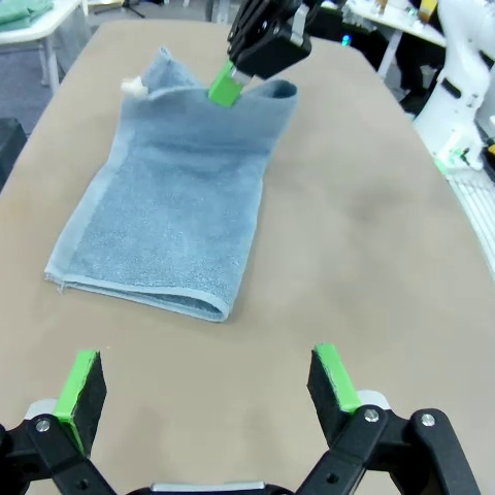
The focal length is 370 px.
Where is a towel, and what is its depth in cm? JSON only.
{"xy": [176, 206], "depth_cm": 38.0}
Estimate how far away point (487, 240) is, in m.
0.622
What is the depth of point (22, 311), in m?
0.296
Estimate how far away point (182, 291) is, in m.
0.318
